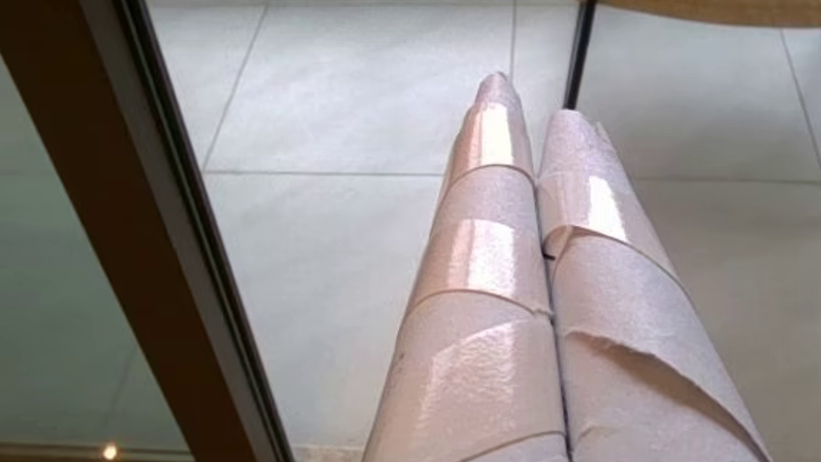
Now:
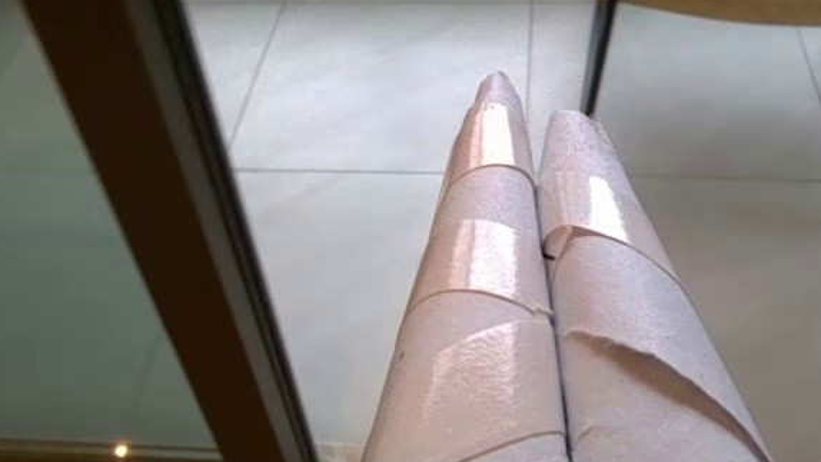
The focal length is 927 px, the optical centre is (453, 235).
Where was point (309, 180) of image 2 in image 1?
[289, 183]
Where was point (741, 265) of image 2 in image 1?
[720, 266]
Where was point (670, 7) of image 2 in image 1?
[648, 9]
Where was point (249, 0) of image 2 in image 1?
[232, 2]
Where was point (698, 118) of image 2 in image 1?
[679, 119]
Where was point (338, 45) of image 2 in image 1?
[321, 47]
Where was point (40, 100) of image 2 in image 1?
[2, 103]
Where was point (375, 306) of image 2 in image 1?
[354, 308]
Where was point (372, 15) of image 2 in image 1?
[355, 16]
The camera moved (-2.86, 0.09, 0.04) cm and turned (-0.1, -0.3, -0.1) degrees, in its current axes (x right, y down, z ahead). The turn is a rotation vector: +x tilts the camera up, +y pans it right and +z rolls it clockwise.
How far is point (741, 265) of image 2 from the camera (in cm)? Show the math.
Match in image 1: (720, 266)
Lens distortion: small
Corrected for the turn = (720, 266) rotated by (0.1, 0.3, 0.1) degrees = (725, 265)
Shift in x = 725 − 741 = -16 px
Pixels from centre = 725 − 453 = 272 px
Depth = (focal length × move right − pixels from centre × move ahead) ÷ shift = (927 × (-2.86) − 272 × 0.04) ÷ (-16) = (-2651.22 − 10.88) ÷ (-16) = -2662.1 ÷ (-16) = 166.4 cm
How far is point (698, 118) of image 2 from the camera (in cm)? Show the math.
Match in image 1: (679, 119)
Lens distortion: small
Corrected for the turn = (679, 119) rotated by (0.1, 0.3, 0.1) degrees = (684, 118)
Shift in x = 684 − 698 = -14 px
Pixels from centre = 684 − 453 = 231 px
Depth = (focal length × move right − pixels from centre × move ahead) ÷ shift = (927 × (-2.86) − 231 × 0.04) ÷ (-14) = (-2651.22 − 9.24) ÷ (-14) = -2660.46 ÷ (-14) = 190.0 cm
